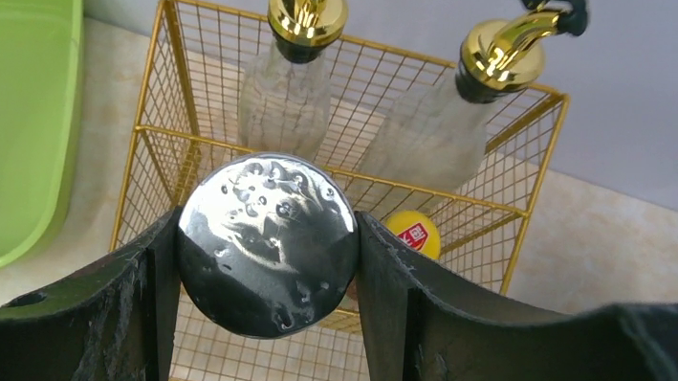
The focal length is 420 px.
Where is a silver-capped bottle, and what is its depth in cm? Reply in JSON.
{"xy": [267, 218], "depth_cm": 12.4}
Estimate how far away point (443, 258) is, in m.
0.444
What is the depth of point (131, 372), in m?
0.083
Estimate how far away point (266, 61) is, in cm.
22.4
